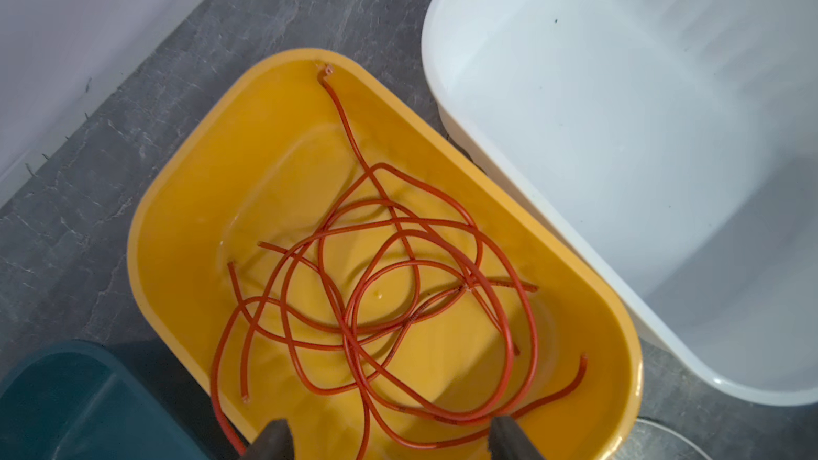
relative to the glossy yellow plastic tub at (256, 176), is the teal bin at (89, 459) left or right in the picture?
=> left
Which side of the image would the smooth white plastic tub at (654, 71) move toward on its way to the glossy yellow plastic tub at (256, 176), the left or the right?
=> left
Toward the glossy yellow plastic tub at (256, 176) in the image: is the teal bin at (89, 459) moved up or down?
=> up
